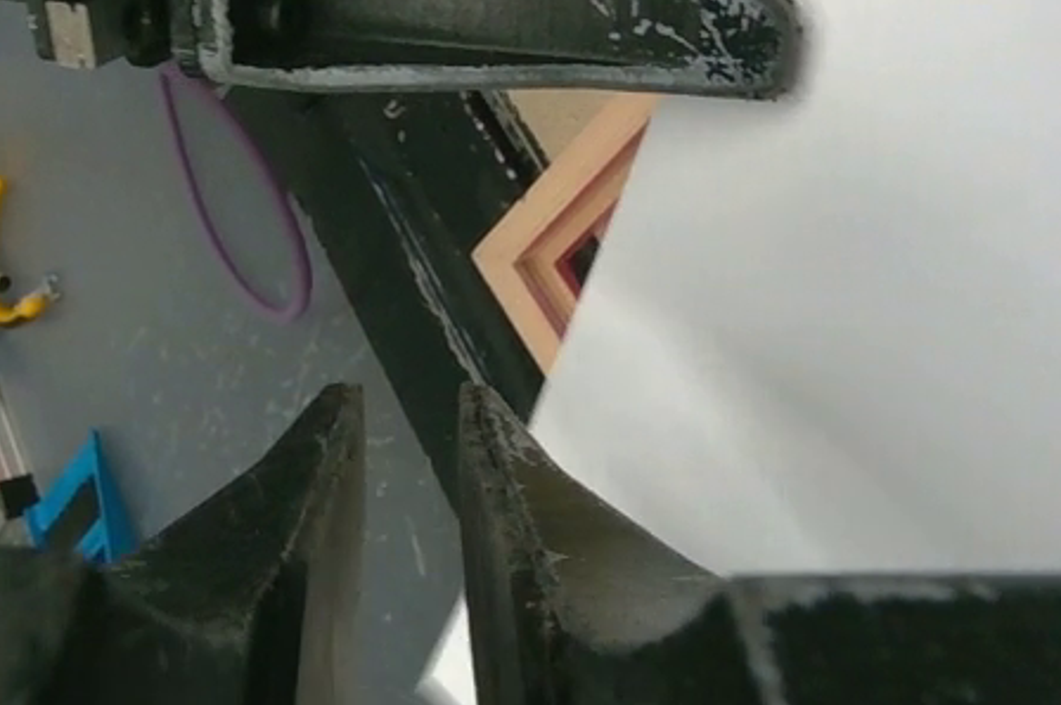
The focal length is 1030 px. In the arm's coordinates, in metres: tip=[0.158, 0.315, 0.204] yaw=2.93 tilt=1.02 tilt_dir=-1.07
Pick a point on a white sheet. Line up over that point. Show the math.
White sheet: pixel (993, 325)
Spot straight below the gripper: (556, 370)
Error right in the image ≈ 0.064 m
Error up in the image ≈ 0.017 m
Image right, in the arm's axes = (cos(yaw), sin(yaw)) = (cos(2.93), sin(2.93)) = (-0.978, 0.210)
Image up, in the arm's axes = (-sin(yaw), cos(yaw)) = (-0.210, -0.978)
Move = error right × image right + error up × image up = 0.064 × (-0.978, 0.210) + 0.017 × (-0.210, -0.978) = (-0.066, -0.003) m
Target = tip + move = (0.158, 0.315) + (-0.066, -0.003) = (0.092, 0.312) m
Length of the move = √((-0.066)² + (-0.003)²) = 0.066 m
Already lined up (within 0.02 m)? 0.066 ≥ 0.02, so no
